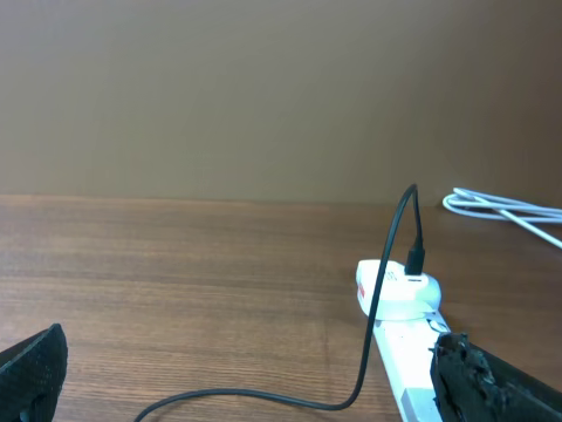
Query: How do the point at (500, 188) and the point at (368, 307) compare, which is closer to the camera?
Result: point at (368, 307)
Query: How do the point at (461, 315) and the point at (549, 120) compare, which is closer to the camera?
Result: point at (461, 315)
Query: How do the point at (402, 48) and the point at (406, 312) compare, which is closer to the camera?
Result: point at (406, 312)
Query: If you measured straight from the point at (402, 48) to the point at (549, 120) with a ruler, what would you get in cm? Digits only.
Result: 26.8
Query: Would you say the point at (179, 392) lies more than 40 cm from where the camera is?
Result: No.
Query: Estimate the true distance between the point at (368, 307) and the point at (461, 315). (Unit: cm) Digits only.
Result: 11.2
